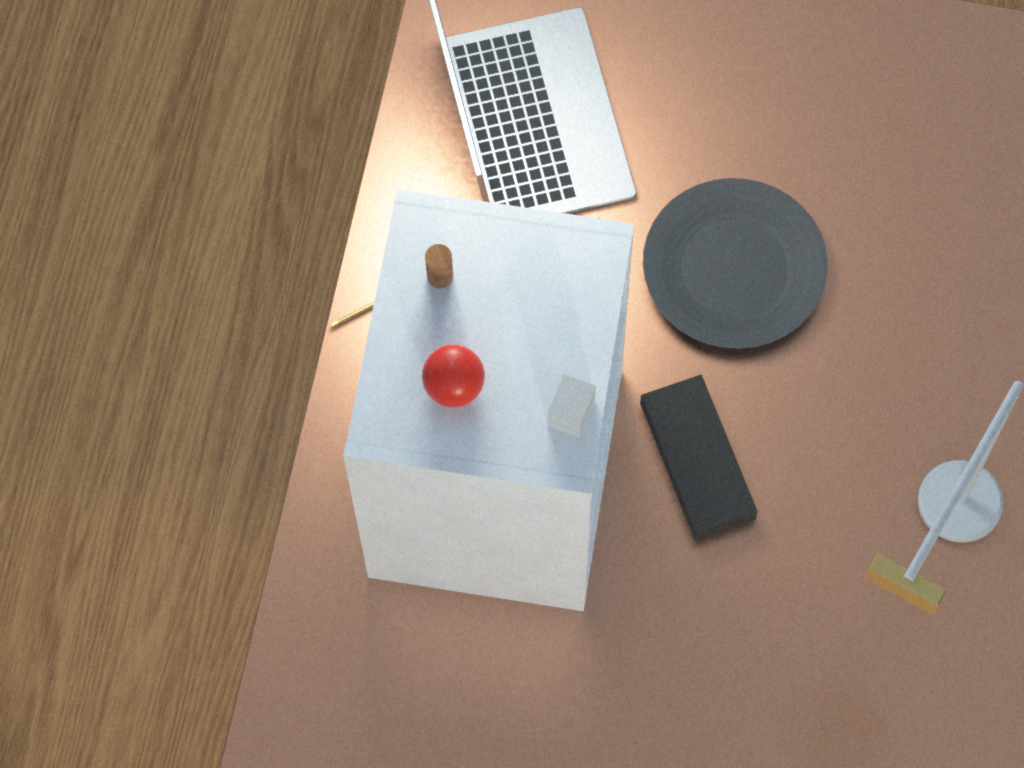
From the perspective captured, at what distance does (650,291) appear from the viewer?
3.66m

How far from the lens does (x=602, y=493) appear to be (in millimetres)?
3588

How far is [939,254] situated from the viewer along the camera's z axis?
12.150 feet

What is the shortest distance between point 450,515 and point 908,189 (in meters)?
0.90

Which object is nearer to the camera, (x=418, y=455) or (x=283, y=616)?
(x=418, y=455)

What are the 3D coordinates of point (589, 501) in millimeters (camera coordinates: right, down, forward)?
(88, 133, 3104)

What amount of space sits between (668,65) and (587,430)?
87.1 centimetres

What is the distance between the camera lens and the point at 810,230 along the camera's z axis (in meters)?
3.69

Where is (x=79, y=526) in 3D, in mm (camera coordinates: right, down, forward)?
(-695, 229, 4388)

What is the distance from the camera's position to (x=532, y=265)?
3176 mm

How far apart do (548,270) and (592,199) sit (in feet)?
1.86

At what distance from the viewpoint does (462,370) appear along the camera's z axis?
3062mm

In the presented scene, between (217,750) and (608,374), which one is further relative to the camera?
(217,750)

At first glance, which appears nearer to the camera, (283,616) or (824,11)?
(283,616)

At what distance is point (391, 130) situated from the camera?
12.387 ft

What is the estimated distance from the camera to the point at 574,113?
376.9cm

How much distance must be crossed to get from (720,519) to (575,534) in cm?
36.4
